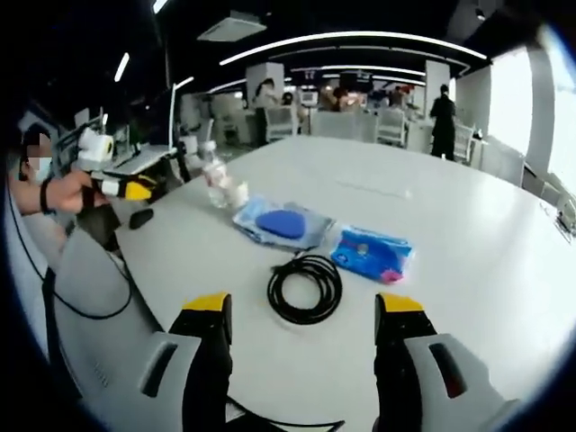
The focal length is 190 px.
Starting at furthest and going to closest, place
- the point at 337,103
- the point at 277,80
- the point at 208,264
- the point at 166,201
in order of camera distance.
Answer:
the point at 277,80 > the point at 337,103 > the point at 166,201 > the point at 208,264

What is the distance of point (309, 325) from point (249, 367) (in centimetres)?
9.8

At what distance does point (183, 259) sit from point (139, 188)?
168 mm

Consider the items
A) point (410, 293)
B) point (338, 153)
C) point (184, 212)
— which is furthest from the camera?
point (338, 153)

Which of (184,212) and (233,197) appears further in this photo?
(184,212)

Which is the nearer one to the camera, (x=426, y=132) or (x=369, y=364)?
(x=369, y=364)

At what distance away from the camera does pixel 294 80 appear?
3074 millimetres

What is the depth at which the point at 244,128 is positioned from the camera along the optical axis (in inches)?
155.96

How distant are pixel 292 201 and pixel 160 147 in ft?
1.974

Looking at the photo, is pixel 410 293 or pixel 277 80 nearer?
pixel 410 293

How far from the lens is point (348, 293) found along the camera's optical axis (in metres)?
0.258

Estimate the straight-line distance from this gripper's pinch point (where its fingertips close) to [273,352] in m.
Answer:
0.142

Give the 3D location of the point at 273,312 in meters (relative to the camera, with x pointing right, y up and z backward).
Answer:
(-0.033, -0.143, -0.240)

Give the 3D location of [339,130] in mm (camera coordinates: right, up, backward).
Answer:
(274, 513, -1117)

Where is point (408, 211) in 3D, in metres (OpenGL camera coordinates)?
(0.280, 0.001, -0.422)

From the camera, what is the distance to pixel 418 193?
0.495 meters

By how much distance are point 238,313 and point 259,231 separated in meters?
0.181

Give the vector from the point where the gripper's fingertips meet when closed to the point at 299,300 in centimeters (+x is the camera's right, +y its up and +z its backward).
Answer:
(-0.8, -7.4, -12.9)

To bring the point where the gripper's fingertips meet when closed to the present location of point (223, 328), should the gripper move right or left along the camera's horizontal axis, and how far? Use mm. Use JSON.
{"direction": "left", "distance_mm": 45}

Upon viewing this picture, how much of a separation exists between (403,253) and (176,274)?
1.338 feet

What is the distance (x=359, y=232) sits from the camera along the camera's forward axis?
0.325 m

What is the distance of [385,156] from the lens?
2.604 feet

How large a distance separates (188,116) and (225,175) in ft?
15.918

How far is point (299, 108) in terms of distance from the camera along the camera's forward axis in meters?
2.988

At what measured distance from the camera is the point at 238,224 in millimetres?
402

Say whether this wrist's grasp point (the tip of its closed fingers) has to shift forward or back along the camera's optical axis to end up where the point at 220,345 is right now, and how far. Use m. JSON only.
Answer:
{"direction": "back", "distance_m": 0.063}

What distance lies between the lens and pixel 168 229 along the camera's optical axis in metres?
0.411
